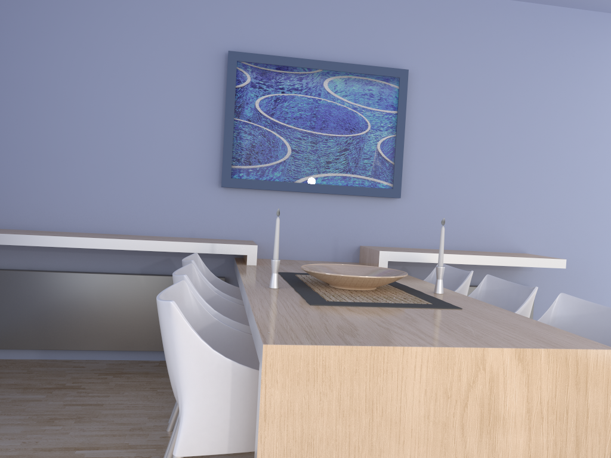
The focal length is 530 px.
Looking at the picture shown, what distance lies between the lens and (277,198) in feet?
12.0

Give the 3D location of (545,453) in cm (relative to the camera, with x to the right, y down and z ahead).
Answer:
(66, 62, 146)

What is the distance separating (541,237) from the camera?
13.1 feet

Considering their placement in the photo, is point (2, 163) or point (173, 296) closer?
point (173, 296)

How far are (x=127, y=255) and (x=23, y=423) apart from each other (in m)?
1.28

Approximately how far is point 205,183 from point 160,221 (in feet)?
1.29

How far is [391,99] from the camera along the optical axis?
3696 millimetres

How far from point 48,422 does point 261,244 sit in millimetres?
1684

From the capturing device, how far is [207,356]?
4.79 feet

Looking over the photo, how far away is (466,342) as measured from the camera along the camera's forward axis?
1478mm

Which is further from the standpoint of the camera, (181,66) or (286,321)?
(181,66)

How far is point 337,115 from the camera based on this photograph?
3.64 metres

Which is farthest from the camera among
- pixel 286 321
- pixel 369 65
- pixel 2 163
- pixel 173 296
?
pixel 369 65

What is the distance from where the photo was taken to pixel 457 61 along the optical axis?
3.84m

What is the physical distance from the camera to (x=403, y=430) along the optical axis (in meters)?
1.39

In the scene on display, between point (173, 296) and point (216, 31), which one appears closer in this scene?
point (173, 296)

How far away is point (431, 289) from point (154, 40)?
2408 millimetres

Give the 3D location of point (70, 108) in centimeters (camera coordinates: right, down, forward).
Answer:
(-152, -78, 342)

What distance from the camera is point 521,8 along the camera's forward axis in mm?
3902

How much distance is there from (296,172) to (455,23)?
5.25ft

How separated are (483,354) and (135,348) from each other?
8.64 feet

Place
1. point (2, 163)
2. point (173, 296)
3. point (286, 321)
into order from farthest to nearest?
1. point (2, 163)
2. point (173, 296)
3. point (286, 321)

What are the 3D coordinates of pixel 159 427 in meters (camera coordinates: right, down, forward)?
(-0.69, 0.94, 2.51)
